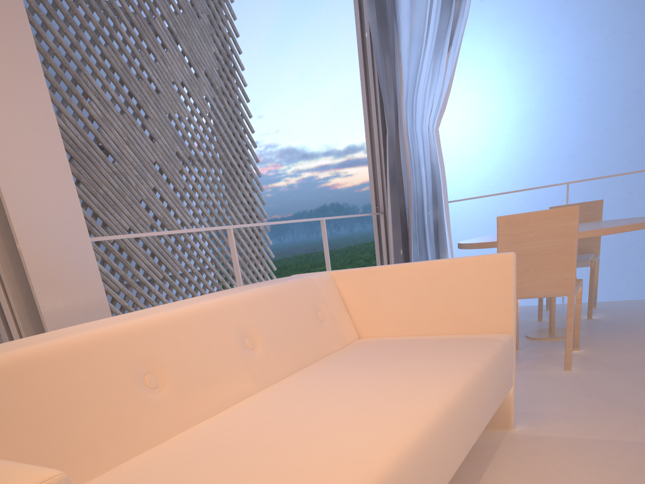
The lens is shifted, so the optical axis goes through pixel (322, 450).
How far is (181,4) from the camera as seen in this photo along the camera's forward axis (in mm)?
3549

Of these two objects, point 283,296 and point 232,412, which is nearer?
point 232,412

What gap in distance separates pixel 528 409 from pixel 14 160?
3.64 feet

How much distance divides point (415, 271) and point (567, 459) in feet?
1.53

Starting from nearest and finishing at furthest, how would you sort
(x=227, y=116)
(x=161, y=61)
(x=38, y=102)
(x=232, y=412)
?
(x=232, y=412), (x=38, y=102), (x=161, y=61), (x=227, y=116)

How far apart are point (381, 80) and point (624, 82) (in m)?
6.46

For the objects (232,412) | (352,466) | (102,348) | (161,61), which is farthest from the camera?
(161,61)

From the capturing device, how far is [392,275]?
107 centimetres

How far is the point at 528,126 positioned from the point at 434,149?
6.31m

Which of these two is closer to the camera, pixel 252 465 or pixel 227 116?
pixel 252 465

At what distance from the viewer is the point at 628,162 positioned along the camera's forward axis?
676cm

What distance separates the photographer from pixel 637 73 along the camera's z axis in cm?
638

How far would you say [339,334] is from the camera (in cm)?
109

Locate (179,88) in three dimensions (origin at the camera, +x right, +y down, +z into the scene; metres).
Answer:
(-0.99, -2.49, 3.57)

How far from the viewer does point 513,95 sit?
7076mm

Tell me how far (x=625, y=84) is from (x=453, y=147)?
7.20 ft

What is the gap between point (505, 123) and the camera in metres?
7.25

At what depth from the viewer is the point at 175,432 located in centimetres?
70

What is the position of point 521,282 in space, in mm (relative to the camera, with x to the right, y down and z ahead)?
(527, -445, 1370)

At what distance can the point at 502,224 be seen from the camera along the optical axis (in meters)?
1.34

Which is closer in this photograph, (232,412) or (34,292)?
(232,412)

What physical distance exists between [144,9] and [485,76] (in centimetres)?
567

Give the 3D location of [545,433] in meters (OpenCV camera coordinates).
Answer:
(0.45, -0.03, 1.04)
